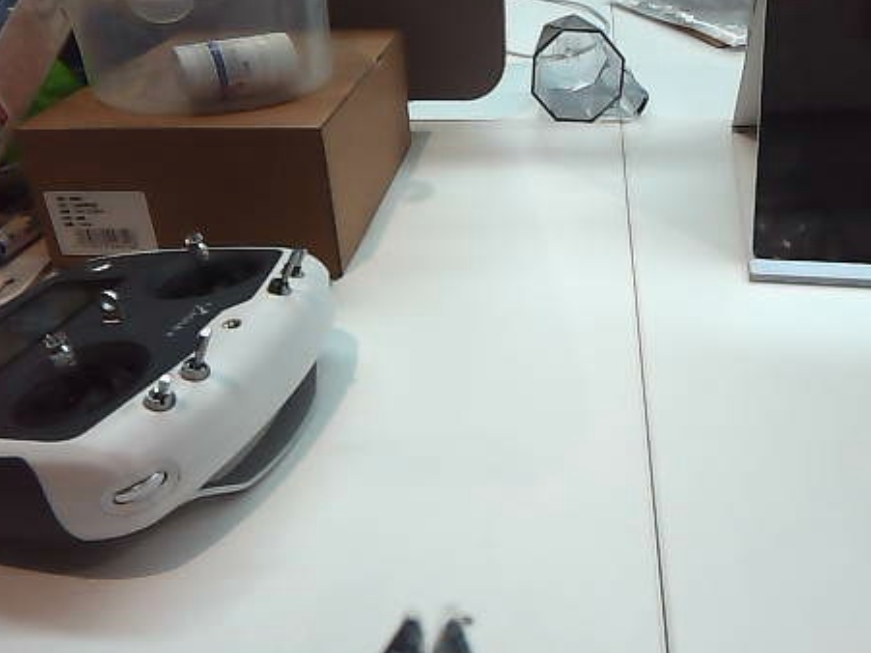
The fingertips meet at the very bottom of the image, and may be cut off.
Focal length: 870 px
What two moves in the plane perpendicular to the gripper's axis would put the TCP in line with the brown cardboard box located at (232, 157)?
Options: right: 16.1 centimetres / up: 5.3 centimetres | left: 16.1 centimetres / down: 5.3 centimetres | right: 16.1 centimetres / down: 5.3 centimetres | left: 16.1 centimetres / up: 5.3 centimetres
left: 16.1 centimetres / down: 5.3 centimetres

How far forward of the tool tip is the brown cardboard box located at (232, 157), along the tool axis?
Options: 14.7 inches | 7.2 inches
14.7 inches

